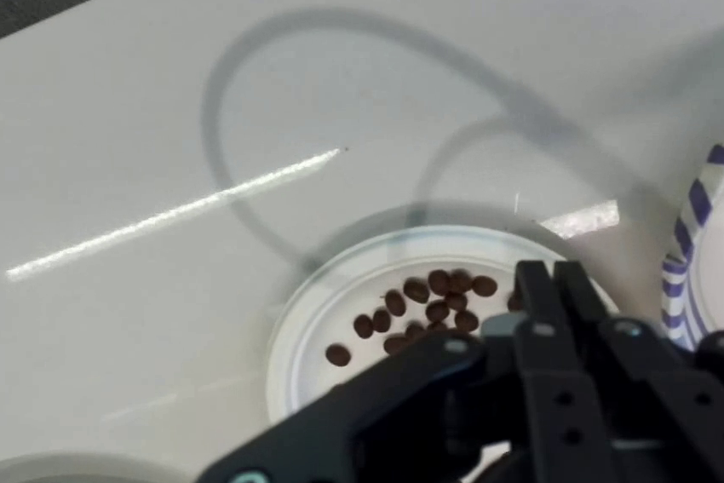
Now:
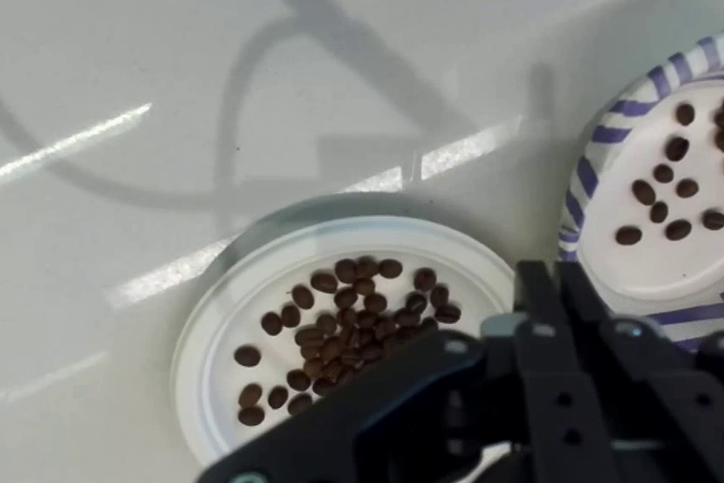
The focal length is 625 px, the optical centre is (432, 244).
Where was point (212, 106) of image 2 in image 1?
[329, 107]
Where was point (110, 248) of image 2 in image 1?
[229, 231]
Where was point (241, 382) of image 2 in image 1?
[330, 381]
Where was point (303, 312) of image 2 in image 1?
[394, 318]
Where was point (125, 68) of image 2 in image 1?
[259, 67]
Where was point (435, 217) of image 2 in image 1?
[536, 237]
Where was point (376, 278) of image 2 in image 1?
[469, 294]
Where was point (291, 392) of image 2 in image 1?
hidden
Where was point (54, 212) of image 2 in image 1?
[188, 193]
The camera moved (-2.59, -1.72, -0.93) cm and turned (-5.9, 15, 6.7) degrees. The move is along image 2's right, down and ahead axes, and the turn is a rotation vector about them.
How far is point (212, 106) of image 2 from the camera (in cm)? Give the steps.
In image 1: (329, 107)
Lens distortion: small
With the camera's turn undone = (329, 107) rotated by (5.9, -15, -6.7) degrees = (121, 47)
Parallax in x = 121 - 212 = -91 px
Pixels from centre = 121 - 432 = -311 px
Depth = (focal length × move right - pixels from centre × move ahead) / parallax = (625 × (-2.59) - (-311) × (-0.93)) / (-91) = (-1618.75 - 289.23) / (-91) = -1907.98 / (-91) = 21.0 cm
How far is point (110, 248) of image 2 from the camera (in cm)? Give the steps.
In image 1: (229, 231)
Lens distortion: small
With the camera's turn undone = (229, 231) rotated by (5.9, -15, -6.7) degrees = (20, 198)
Parallax in x = 20 - 110 = -90 px
Pixels from centre = 20 - 432 = -412 px
Depth = (focal length × move right - pixels from centre × move ahead) / parallax = (625 × (-2.59) - (-412) × (-0.93)) / (-90) = (-1618.75 - 383.16) / (-90) = -2001.91 / (-90) = 22.2 cm
